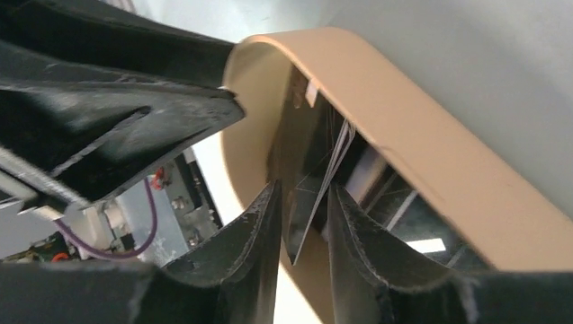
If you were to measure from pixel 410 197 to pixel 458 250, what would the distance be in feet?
0.082

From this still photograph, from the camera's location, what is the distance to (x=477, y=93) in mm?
124

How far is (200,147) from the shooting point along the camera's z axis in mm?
353

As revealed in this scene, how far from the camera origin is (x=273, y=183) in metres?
0.139

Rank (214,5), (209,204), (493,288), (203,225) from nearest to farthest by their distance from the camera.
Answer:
1. (493,288)
2. (214,5)
3. (209,204)
4. (203,225)

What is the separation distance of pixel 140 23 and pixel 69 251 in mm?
1047

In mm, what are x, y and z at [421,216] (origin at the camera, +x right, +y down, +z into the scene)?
(51, 21, 145)

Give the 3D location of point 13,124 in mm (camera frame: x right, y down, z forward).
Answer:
(-102, -14, 150)

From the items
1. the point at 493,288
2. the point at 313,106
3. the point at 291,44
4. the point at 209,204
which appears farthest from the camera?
the point at 209,204

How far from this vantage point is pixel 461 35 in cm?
12.2

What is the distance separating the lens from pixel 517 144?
0.119 meters

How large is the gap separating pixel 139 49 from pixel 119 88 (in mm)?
37

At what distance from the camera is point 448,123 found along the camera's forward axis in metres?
0.126

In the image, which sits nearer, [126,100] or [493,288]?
[493,288]

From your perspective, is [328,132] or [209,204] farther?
[209,204]

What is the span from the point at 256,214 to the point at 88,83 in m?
0.081

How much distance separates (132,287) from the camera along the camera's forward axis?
0.108 ft

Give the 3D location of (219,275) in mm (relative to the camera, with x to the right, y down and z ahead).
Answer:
(-11, 19, 66)

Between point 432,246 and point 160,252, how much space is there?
0.562 meters

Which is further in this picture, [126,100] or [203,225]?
[203,225]

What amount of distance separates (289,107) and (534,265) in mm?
114

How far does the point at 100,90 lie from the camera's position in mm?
141

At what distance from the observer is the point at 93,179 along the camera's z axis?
173 millimetres
